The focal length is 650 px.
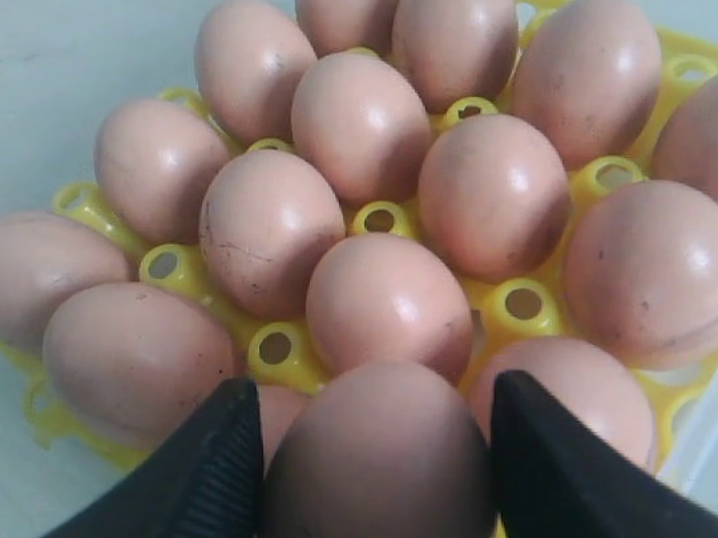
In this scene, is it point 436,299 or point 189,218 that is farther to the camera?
point 189,218

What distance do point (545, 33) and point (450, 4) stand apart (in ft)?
0.093

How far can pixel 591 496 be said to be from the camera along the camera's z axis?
0.078 metres

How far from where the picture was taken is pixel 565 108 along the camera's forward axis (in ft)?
0.564

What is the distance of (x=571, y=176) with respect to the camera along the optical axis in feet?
0.595

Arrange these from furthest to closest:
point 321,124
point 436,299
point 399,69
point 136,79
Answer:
1. point 136,79
2. point 399,69
3. point 321,124
4. point 436,299

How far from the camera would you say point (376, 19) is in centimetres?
20.8

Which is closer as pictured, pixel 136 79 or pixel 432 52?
pixel 432 52

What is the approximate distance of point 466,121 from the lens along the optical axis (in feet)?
0.536

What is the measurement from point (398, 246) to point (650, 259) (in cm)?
5.5

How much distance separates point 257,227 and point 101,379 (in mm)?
48

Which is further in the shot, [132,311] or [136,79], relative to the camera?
[136,79]

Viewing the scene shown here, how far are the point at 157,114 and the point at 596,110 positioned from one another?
118 mm

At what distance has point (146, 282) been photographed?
0.568ft

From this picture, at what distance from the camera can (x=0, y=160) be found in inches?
11.65

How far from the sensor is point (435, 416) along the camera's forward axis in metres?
0.104

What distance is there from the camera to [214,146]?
0.190m

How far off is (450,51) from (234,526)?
139 millimetres

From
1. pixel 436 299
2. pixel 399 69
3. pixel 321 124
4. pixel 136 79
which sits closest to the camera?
pixel 436 299

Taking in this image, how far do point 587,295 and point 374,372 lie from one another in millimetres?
64

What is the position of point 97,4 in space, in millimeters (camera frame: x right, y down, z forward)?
(-135, -137, 337)

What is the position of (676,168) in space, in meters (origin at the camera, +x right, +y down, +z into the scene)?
(0.083, -0.027, 0.171)

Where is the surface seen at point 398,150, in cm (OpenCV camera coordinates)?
(1.1, -3.2, 17.4)
